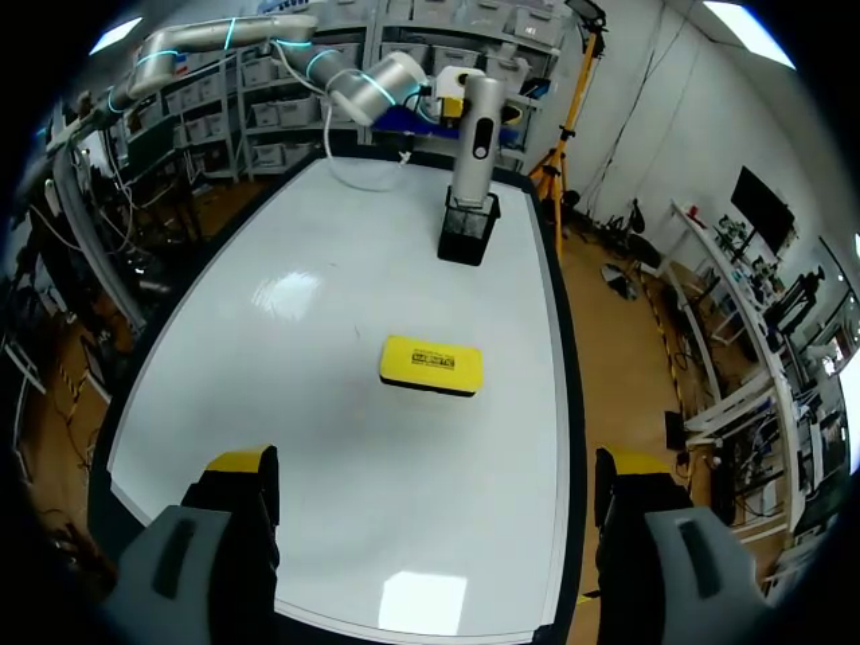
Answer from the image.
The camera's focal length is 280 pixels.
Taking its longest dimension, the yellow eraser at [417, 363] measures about 108mm.
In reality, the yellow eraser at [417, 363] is 52mm wide.
